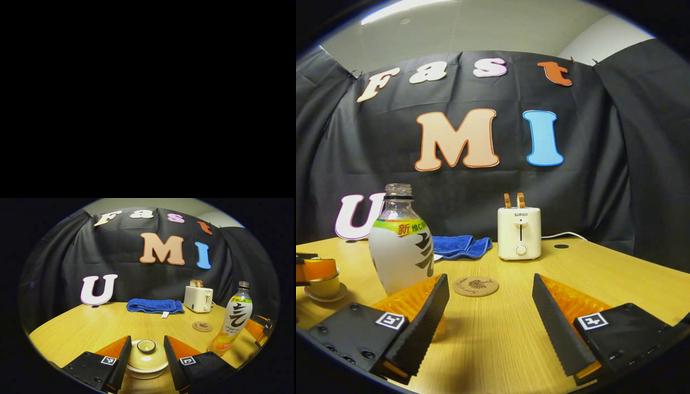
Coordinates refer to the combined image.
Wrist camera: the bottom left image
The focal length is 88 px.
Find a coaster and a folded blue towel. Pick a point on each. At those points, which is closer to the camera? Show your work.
Coaster: pixel (202, 327), depth ≈ 27.5 cm
Folded blue towel: pixel (155, 305), depth ≈ 50.3 cm
Depths: 27.5 < 50.3
Closer: coaster
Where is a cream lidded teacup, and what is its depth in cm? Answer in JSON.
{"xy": [146, 359], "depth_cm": 9.1}
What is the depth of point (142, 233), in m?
0.522
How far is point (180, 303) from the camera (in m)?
0.561
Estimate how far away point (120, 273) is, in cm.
62.5
